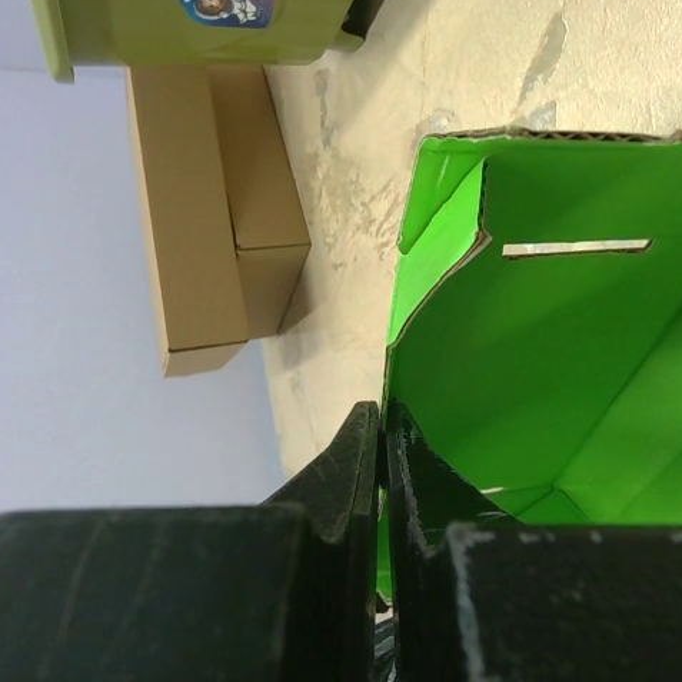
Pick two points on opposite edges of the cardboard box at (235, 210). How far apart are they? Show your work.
Physical size ≈ 12.6 cm
Endpoints: (144, 223), (299, 202)
Apparent size = √((299 - 144)² + (223 - 202)²) = 156 px
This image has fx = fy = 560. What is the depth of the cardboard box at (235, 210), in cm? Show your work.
Depth = focal length × physical size / apparent size = 560 × 12.6 / 156 = 45.2 cm
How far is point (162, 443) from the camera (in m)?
0.669
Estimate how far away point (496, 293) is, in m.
0.131
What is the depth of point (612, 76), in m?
0.176
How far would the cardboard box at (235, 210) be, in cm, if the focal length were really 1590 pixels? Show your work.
Depth = focal length × physical size / apparent size = 1590 × 12.6 / 156 = 128.4 cm
